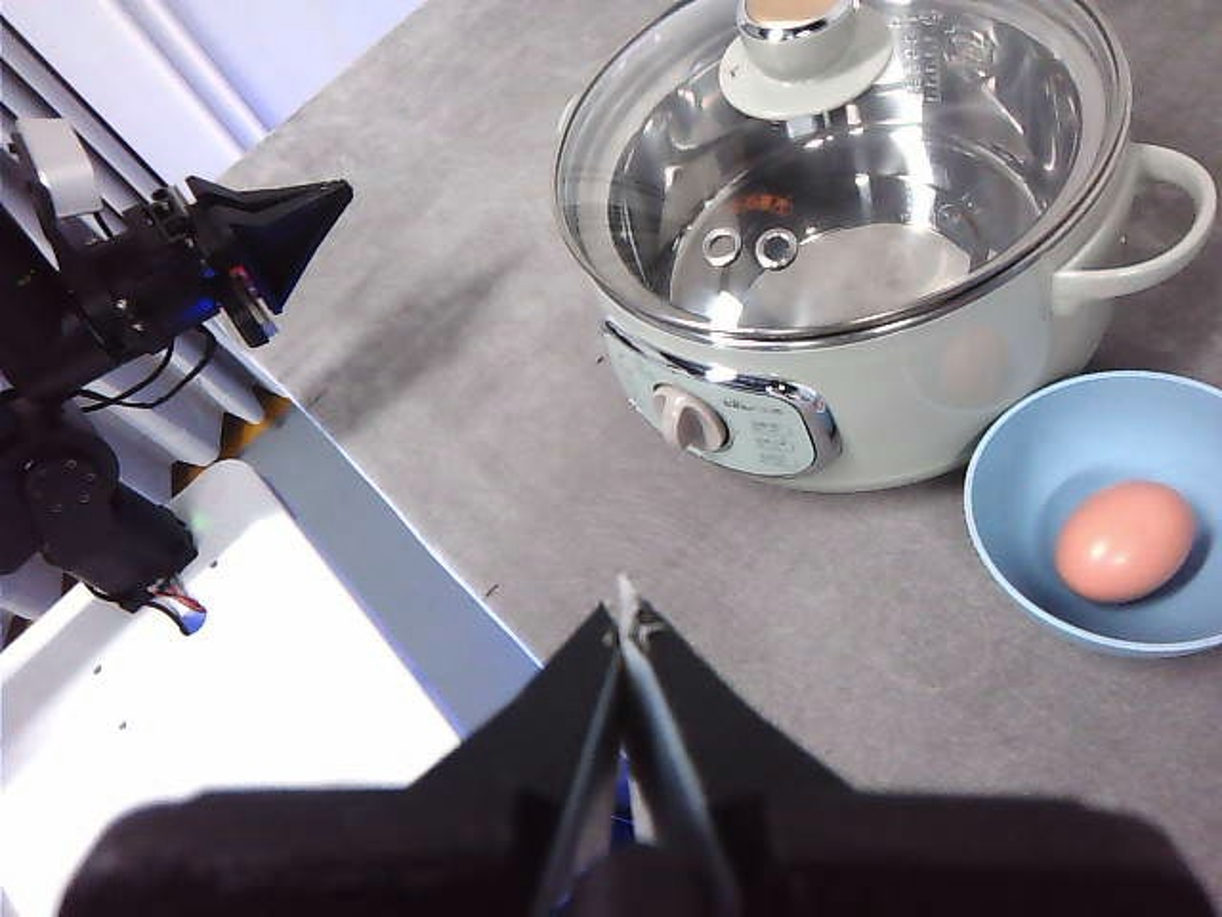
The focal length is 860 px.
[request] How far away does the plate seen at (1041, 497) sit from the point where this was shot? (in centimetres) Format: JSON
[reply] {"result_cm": 38.4}
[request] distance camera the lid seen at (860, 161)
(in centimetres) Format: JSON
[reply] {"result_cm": 45.5}
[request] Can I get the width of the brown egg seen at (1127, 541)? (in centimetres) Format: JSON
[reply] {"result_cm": 5.6}
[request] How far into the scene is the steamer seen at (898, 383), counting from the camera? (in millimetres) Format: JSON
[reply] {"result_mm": 336}
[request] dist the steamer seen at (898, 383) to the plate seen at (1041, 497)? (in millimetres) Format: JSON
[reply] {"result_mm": 103}
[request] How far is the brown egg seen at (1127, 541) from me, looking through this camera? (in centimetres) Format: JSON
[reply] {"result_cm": 34.0}
